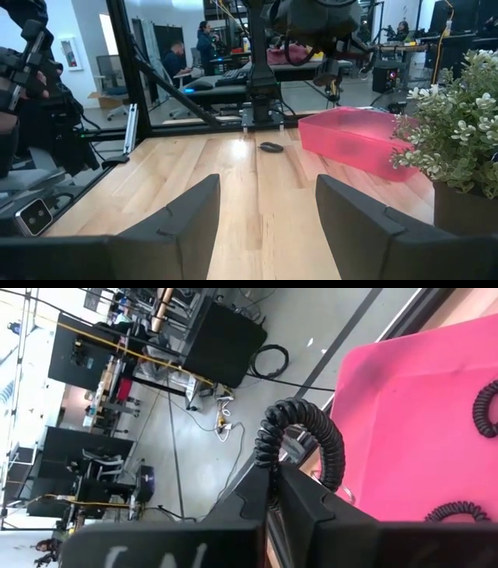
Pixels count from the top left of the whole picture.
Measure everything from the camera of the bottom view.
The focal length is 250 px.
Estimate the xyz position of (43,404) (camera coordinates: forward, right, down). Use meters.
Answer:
(3.864, -3.211, -0.406)

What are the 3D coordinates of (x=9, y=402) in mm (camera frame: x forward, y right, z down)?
(3695, -3572, -423)

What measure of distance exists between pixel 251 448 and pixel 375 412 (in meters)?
1.700

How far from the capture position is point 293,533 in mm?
79

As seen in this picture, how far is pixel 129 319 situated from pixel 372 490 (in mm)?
3013

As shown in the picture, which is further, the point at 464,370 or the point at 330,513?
the point at 464,370

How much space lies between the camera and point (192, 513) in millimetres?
2548

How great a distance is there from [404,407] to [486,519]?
12.4 cm

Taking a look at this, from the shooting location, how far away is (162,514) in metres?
2.411

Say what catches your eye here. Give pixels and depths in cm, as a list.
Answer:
- black spring keychain [300,439]: 36.5 cm

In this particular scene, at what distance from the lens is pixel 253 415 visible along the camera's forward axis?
207.0cm

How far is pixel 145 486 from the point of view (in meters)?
3.785

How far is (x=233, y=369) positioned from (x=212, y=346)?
0.914 ft

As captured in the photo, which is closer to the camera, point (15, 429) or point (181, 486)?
point (181, 486)

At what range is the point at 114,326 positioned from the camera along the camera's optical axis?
2.471 metres

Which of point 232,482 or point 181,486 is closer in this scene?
point 232,482

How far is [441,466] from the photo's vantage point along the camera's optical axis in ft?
0.761

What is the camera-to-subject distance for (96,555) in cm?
3.5
